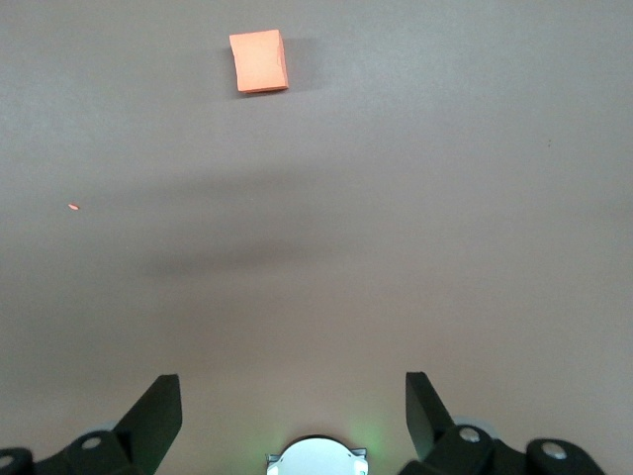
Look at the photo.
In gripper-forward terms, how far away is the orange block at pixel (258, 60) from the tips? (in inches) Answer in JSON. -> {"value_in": 12.7}
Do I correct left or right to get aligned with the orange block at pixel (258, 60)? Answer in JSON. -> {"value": "left"}
